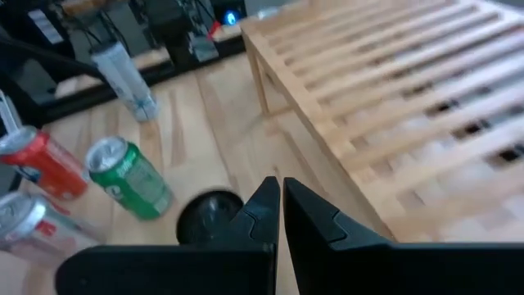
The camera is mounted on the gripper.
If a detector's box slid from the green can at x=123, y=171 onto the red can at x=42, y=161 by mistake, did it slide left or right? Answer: Left
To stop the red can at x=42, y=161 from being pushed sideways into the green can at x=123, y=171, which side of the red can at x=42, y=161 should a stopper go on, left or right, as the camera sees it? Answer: Right
